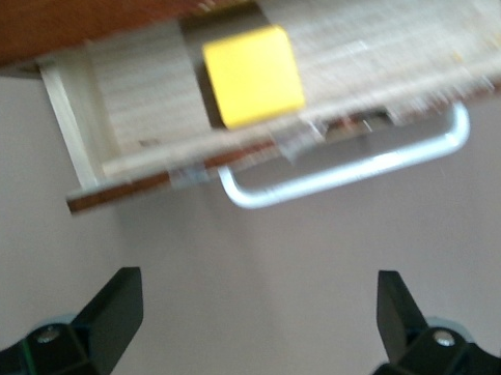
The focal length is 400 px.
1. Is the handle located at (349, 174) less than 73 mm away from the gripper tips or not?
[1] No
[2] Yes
1
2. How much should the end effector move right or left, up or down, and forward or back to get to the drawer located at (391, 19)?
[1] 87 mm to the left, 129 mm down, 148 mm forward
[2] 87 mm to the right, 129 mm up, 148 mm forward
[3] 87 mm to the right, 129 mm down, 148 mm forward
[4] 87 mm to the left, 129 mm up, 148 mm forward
2
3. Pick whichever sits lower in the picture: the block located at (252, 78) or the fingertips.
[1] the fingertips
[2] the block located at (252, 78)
1
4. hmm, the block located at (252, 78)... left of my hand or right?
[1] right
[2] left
2
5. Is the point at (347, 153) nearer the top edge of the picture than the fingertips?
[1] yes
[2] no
1
